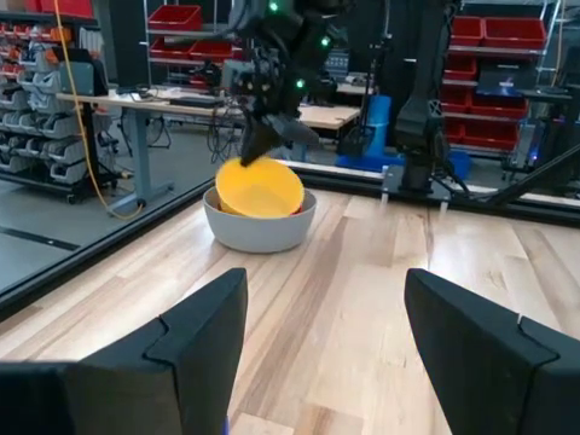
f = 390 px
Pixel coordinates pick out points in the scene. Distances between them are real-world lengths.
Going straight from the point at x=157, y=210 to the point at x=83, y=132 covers 2.68m.
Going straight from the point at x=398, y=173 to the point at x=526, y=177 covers 0.24m.
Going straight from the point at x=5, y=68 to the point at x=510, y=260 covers 3.50m.
